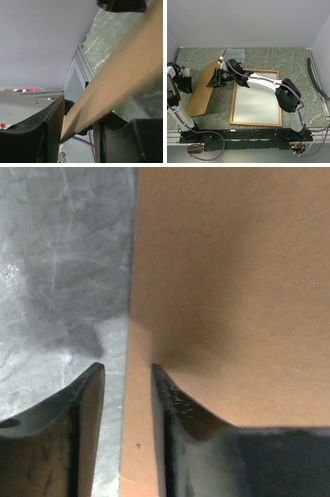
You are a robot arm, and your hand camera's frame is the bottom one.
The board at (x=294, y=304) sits 3 inches from the gripper's fingertips.
